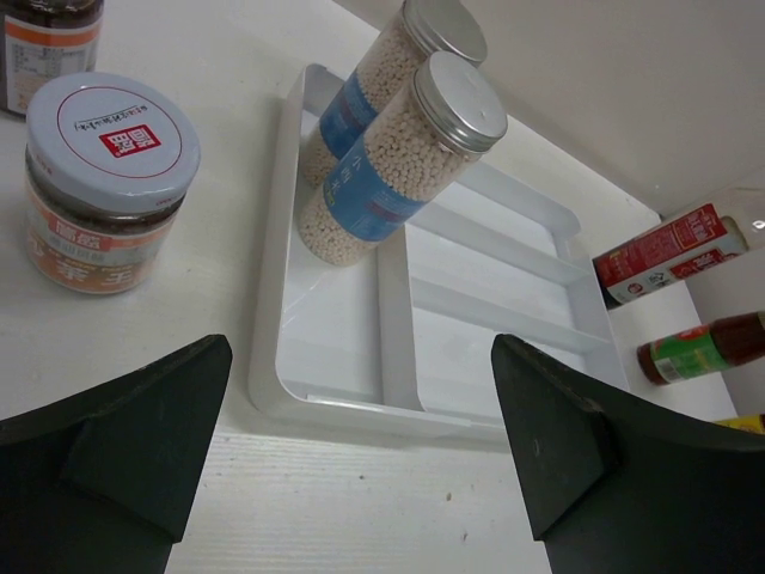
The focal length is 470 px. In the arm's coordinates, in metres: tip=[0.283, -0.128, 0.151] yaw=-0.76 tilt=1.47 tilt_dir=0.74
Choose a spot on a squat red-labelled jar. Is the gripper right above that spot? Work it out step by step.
Squat red-labelled jar: at (108, 179)
Going straight down, the gripper lands at: (216, 440)
Offset right in the image ≈ -0.085 m
Offset up in the image ≈ 0.063 m
Image right, in the arm's axes = (cos(yaw), sin(yaw)) = (cos(-0.76), sin(-0.76)) = (0.725, -0.689)
Image up, in the arm's axes = (-sin(yaw), cos(yaw)) = (0.689, 0.725)
Move = offset right × image right + offset up × image up = -0.085 × (0.725, -0.689) + 0.063 × (0.689, 0.725) = (-0.018, 0.104) m
New position = tip + move = (0.283, -0.128) + (-0.018, 0.104) = (0.265, -0.024) m
Length of the move = √((-0.018)² + 0.104²) = 0.106 m
Lined up (within 0.02 m)? 0.106 ≥ 0.02, so no
